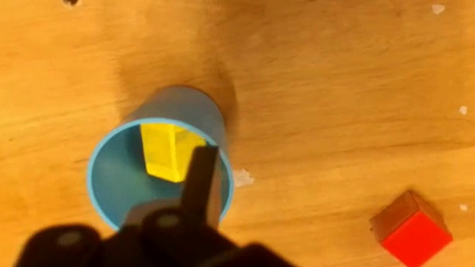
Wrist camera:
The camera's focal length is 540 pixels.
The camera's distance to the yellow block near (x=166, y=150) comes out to 35.3 cm.
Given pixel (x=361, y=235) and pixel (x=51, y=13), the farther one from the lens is pixel (x=361, y=235).
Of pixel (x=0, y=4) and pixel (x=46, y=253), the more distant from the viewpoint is pixel (x=0, y=4).
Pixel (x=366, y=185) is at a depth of 37.7 cm.
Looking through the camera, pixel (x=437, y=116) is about 35.5 cm away.
